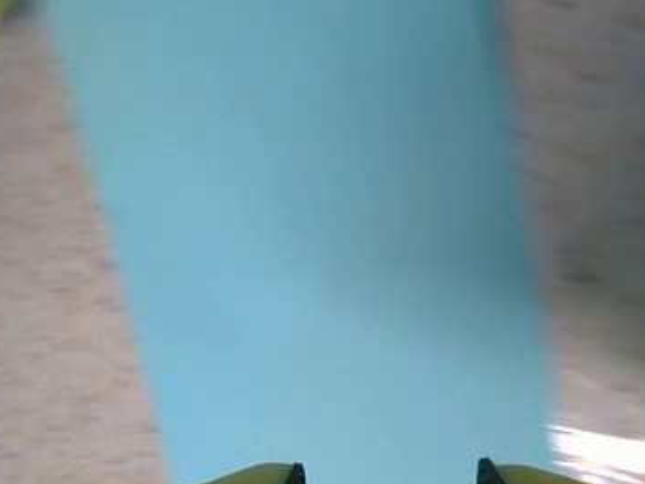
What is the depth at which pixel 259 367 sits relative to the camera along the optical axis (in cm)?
15.8

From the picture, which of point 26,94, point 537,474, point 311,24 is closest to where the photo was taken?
point 537,474

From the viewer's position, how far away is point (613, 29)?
0.100 m

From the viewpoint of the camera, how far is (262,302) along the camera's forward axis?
0.504ft

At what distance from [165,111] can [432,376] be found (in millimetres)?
83

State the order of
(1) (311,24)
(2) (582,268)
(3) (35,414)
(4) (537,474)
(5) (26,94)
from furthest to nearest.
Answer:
(3) (35,414)
(5) (26,94)
(1) (311,24)
(2) (582,268)
(4) (537,474)

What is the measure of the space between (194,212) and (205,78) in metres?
0.030

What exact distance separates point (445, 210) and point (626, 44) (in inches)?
1.58

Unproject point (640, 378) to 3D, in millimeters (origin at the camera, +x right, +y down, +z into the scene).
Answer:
(50, 21, 107)

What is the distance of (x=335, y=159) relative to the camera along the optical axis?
0.444ft

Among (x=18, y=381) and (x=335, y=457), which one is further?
(x=18, y=381)

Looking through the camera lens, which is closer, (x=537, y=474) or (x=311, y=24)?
(x=537, y=474)

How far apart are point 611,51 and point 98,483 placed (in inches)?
7.01

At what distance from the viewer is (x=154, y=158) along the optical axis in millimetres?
166

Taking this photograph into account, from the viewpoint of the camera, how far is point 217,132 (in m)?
0.153

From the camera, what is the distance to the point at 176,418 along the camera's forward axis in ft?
0.588

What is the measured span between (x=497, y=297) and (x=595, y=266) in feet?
0.059

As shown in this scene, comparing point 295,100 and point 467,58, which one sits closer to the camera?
point 467,58

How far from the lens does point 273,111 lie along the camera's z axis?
0.467 feet

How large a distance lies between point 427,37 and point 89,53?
0.092 meters

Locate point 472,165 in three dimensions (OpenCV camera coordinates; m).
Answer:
(0.025, -0.013, 0.118)

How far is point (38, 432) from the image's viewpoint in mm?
221

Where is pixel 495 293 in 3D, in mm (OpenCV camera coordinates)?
(30, 9, 120)
